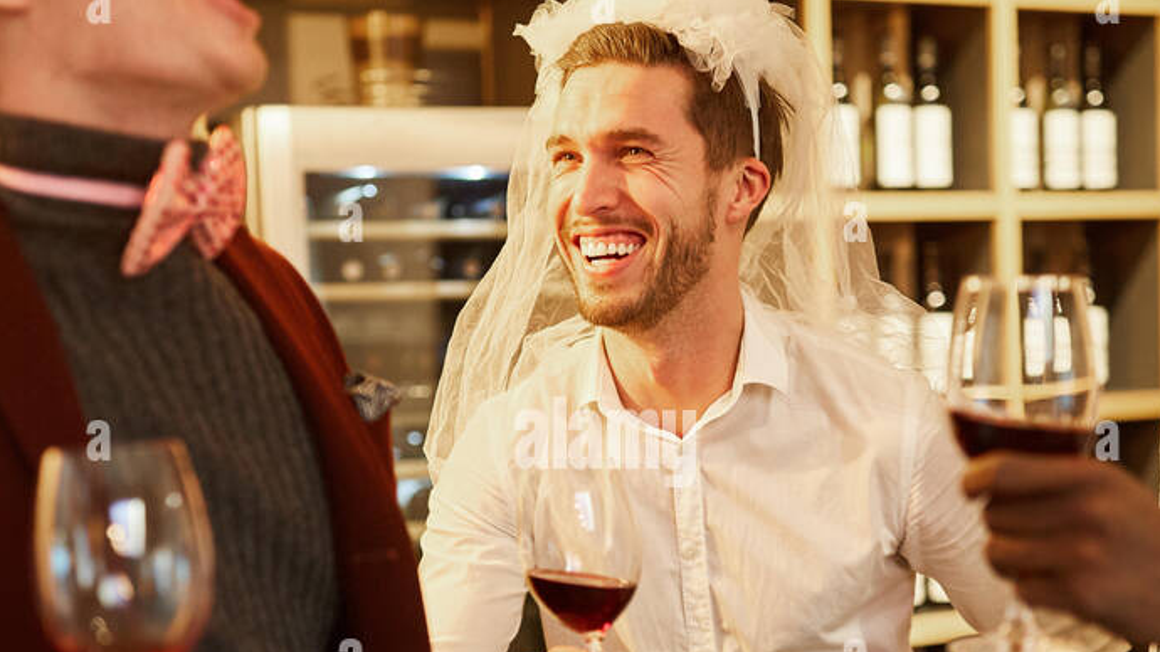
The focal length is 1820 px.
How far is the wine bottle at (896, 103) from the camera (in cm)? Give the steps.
Endpoints: (890, 36), (894, 188)
Real size ≈ 32.7 cm
Size in the image = √((894 − 890)² + (188 − 36)²) = 152 px
Depth = focal length × real size ÷ size in the image = 1820 × 32.7 ÷ 152 = 391.5 cm
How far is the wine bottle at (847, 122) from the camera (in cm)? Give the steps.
Endpoints: (842, 38), (848, 189)
Real size ≈ 32.8 cm
Size in the image = √((848 − 842)² + (189 − 38)²) = 151 px
Depth = focal length × real size ÷ size in the image = 1820 × 32.8 ÷ 151 = 395.3 cm
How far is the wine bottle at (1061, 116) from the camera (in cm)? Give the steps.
Endpoints: (1061, 42), (1060, 190)
Real size ≈ 33.4 cm
Size in the image = √((1061 − 1060)² + (190 − 42)²) = 148 px
Depth = focal length × real size ÷ size in the image = 1820 × 33.4 ÷ 148 = 410.7 cm
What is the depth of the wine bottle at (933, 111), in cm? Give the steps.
Endpoints: (931, 36), (934, 189)
Real size ≈ 33.4 cm
Size in the image = √((934 − 931)² + (189 − 36)²) = 153 px
Depth = focal length × real size ÷ size in the image = 1820 × 33.4 ÷ 153 = 397.3 cm
